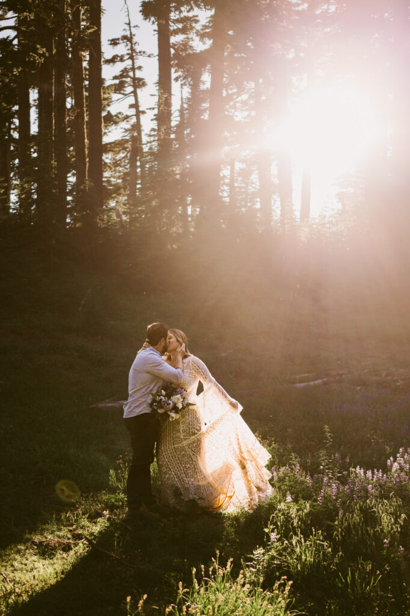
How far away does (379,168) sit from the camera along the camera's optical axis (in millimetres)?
22438

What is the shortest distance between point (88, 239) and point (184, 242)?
15.4 feet

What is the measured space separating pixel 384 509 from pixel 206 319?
557 inches

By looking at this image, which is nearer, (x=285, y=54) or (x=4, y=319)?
(x=4, y=319)

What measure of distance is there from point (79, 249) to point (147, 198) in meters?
4.18

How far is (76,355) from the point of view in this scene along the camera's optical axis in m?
14.7

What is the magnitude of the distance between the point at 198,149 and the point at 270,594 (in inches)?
895

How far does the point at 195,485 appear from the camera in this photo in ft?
21.1

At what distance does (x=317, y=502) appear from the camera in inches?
251

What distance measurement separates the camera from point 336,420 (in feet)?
33.1

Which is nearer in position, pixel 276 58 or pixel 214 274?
pixel 214 274

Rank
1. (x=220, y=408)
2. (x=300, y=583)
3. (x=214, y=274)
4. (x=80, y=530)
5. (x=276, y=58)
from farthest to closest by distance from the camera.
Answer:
1. (x=276, y=58)
2. (x=214, y=274)
3. (x=220, y=408)
4. (x=80, y=530)
5. (x=300, y=583)

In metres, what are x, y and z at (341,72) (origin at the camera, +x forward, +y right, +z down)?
(24.66, 7.27, -12.51)

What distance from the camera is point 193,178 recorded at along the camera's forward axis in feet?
77.3

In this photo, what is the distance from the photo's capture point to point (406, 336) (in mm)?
20234

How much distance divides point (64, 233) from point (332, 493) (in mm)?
18434

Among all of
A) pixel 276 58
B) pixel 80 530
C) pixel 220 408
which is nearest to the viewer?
pixel 80 530

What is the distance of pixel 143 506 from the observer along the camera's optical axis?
6.26 metres

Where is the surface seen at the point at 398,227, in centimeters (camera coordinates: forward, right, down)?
(2300, 961, -401)

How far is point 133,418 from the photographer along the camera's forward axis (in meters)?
6.34

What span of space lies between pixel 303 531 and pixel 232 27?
90.1ft

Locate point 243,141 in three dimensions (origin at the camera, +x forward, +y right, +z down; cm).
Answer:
(2964, 248, -1066)

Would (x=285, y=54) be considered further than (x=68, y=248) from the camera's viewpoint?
Yes
